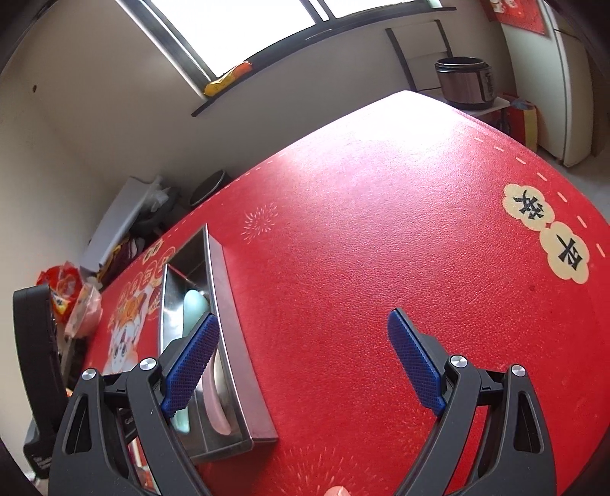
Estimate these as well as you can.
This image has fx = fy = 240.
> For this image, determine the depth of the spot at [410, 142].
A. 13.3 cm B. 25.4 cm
B. 25.4 cm
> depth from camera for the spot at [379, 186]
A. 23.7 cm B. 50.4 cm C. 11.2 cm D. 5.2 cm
A. 23.7 cm
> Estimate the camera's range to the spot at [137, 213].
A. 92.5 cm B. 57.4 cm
A. 92.5 cm
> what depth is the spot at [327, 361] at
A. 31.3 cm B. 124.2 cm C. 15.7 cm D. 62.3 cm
C. 15.7 cm
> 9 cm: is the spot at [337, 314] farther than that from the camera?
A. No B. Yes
B. Yes
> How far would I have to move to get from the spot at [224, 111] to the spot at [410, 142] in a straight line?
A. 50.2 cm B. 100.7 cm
B. 100.7 cm
